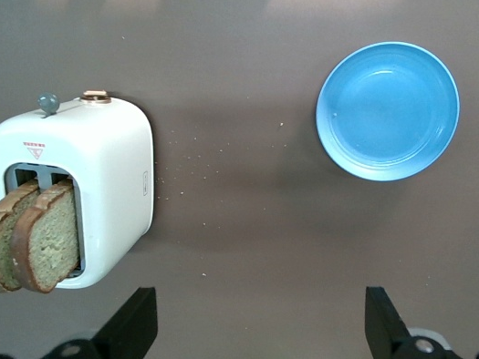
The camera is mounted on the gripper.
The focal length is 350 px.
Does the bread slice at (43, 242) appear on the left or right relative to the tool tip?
Left
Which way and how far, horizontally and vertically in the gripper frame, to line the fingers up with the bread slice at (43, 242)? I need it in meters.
0.247 meters to the left / 0.043 meters down
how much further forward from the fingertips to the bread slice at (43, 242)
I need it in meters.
0.204 meters
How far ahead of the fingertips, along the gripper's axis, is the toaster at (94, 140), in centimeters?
24.3 centimeters
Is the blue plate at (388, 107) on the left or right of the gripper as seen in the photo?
Right
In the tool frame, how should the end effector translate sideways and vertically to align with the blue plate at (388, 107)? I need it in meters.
0.159 meters to the right / 0.109 meters up
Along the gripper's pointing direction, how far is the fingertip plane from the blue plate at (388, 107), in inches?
14.1 inches
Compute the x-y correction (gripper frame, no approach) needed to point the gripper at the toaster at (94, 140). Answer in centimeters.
20.8 centimeters to the left / 6.4 centimeters up
